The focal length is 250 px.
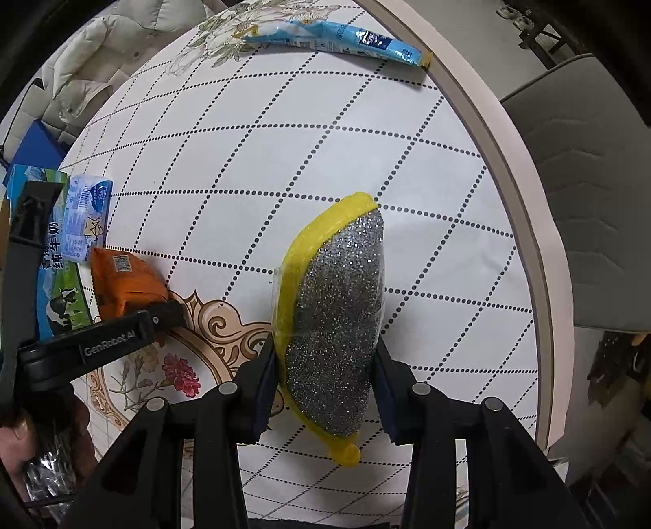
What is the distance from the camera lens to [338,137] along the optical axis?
0.508 feet

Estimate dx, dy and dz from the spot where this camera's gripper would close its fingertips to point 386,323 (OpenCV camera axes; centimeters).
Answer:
(4.2, -0.4, 3.6)

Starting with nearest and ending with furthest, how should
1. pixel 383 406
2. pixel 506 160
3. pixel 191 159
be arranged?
pixel 383 406, pixel 506 160, pixel 191 159

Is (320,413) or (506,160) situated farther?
(506,160)

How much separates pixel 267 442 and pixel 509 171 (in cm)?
30.6

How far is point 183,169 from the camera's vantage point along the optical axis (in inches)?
6.68

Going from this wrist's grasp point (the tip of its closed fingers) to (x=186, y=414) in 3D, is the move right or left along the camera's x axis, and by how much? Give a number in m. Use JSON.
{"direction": "left", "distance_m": 0.044}

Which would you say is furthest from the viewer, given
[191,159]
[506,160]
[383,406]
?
[191,159]

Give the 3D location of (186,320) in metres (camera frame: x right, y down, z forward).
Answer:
(-0.112, 0.036, 0.182)

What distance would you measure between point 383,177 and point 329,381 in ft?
0.424

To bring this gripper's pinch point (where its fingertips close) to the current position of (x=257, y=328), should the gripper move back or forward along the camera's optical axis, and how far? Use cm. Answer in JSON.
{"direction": "forward", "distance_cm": 4.7}

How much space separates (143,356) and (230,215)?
0.552 ft

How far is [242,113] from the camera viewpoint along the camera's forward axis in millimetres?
160

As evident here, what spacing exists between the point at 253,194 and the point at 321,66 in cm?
12.1

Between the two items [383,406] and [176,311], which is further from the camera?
[176,311]

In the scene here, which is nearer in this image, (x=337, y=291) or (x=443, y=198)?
(x=337, y=291)

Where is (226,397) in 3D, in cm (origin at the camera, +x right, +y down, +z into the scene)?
(-3.0, 3.8, 6.7)

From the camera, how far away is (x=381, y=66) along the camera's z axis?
0.470ft

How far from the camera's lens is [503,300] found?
6.03 inches

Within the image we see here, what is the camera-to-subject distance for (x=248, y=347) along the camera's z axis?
7.04 inches

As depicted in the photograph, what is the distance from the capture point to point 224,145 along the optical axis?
0.164 metres

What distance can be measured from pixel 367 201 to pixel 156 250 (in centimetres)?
18.1

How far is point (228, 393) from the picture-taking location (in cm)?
6.9

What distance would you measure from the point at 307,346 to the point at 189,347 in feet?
0.480

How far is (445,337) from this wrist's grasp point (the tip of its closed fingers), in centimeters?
9.3

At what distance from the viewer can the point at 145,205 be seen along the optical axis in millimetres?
177

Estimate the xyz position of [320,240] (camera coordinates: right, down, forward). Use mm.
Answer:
(-1, -13, 89)
